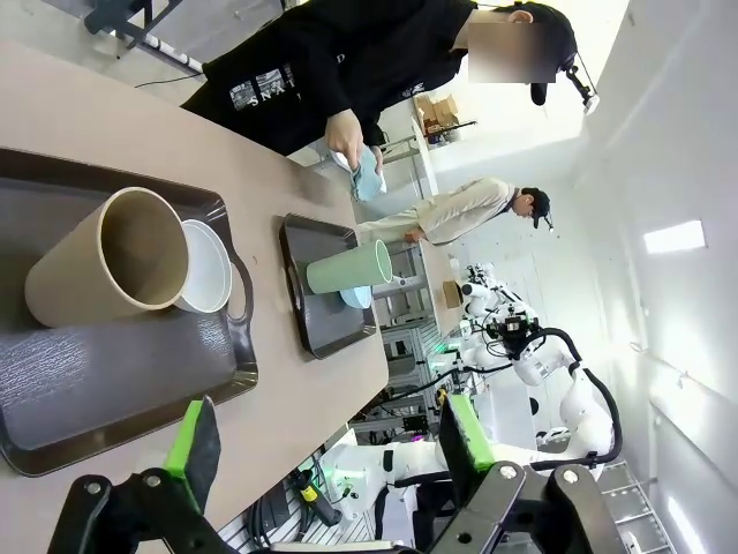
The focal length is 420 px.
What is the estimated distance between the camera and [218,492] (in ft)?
1.55

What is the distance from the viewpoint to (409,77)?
2.800ft

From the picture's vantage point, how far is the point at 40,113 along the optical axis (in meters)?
0.32

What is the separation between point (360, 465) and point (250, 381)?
0.58 m

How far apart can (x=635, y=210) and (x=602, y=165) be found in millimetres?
795

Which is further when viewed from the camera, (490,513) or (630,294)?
(630,294)

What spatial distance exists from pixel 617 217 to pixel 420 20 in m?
3.68

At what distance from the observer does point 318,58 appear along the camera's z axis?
0.73 meters

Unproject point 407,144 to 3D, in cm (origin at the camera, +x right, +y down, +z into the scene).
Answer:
(49.6, -147.9, 420.2)

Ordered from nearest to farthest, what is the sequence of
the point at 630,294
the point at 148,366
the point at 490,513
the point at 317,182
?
the point at 490,513 → the point at 148,366 → the point at 317,182 → the point at 630,294

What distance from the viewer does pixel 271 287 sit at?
2.350 feet

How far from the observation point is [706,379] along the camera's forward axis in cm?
214.9

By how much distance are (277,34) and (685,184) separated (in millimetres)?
2674

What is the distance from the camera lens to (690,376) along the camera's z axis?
7.869 ft

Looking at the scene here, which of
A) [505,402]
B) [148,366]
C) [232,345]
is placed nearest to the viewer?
[148,366]

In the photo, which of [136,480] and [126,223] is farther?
[126,223]

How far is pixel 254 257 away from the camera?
687 mm

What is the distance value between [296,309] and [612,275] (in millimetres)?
4352

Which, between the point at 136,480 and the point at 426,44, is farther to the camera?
the point at 426,44

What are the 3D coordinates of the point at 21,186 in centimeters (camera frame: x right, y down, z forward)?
(-32.5, -9.6, 29.9)

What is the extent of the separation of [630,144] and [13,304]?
378.2cm

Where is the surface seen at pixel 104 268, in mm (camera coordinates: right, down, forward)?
(-157, -11, 224)

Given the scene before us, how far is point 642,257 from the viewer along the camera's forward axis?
3105 mm
